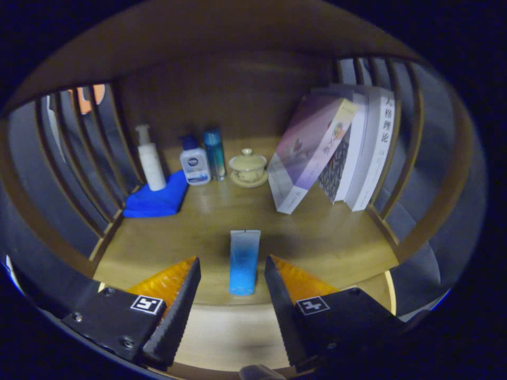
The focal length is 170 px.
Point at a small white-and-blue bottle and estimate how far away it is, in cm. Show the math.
Position in the image: (194, 162)
Edges: (180, 163), (207, 157)
Span in the image = √((207 − 180)² + (163 − 157)²) = 28 px
Real span ≈ 6.1 cm
Depth = focal length × real span / span in the image = 170 × 6.1 / 28 = 37.0 cm
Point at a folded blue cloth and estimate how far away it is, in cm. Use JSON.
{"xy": [157, 200], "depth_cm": 32.8}
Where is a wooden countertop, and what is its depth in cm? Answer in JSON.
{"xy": [327, 248], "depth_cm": 22.0}
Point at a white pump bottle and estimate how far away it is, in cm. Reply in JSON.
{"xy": [150, 158], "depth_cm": 34.8}
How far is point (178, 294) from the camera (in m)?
0.081
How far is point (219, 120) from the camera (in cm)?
34.2
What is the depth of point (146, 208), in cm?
32.2
